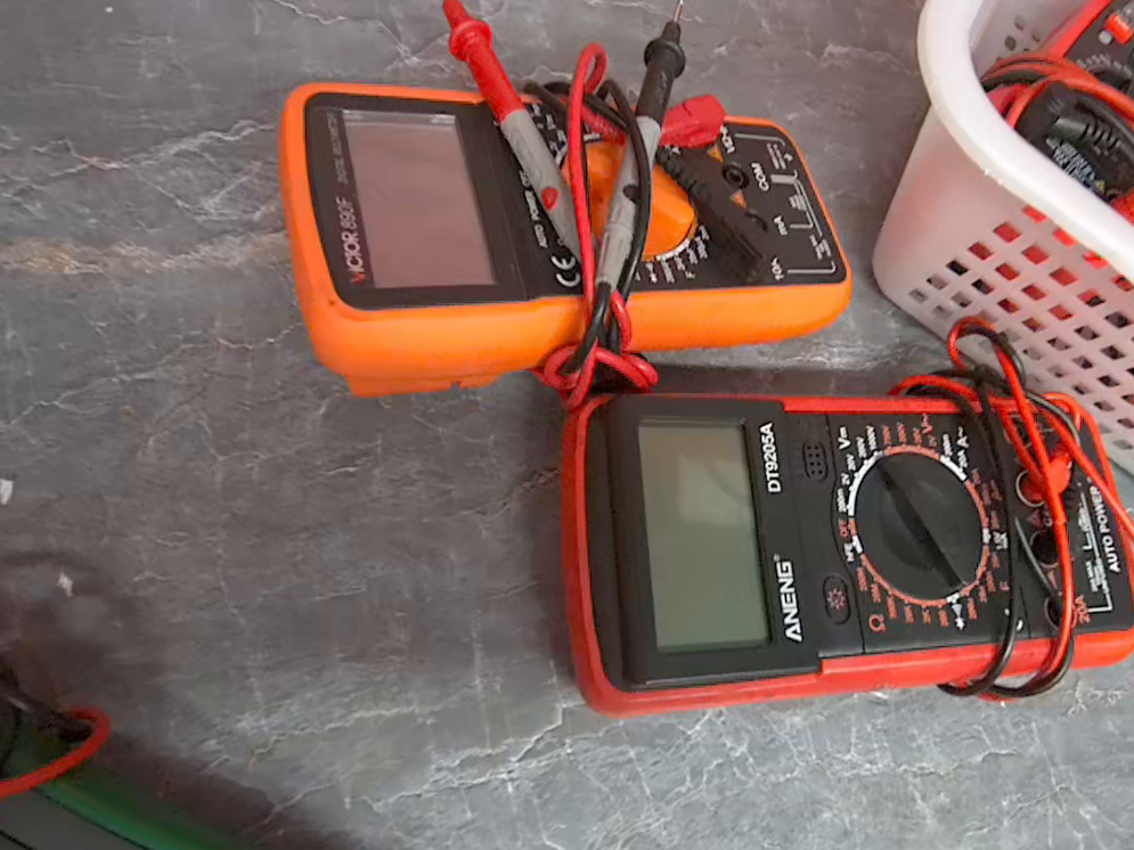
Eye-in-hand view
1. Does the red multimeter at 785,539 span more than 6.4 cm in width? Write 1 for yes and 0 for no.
1
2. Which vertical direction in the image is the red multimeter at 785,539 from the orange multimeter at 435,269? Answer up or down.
down
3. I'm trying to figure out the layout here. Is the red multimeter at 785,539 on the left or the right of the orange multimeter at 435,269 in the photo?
right
